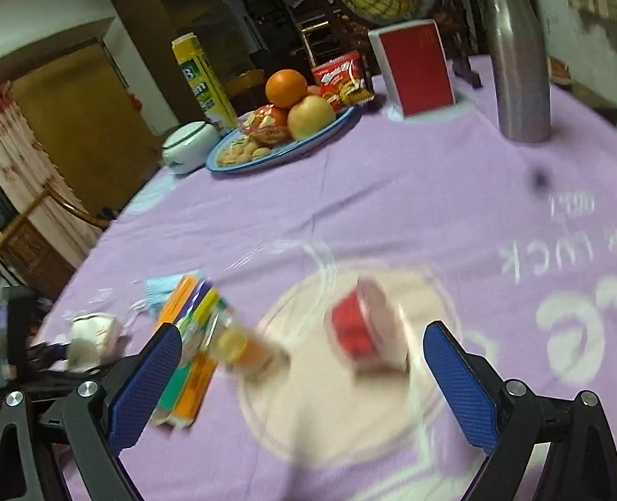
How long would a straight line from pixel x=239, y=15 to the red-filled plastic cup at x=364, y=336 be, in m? ~5.140 m
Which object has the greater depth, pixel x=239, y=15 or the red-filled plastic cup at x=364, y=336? pixel x=239, y=15
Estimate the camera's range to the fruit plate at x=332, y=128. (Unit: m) ~0.428 m
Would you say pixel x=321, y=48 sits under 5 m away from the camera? yes
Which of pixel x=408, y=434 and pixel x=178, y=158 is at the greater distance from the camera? pixel x=178, y=158
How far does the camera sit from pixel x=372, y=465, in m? ~0.128 m
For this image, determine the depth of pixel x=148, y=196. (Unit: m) ~0.618 m
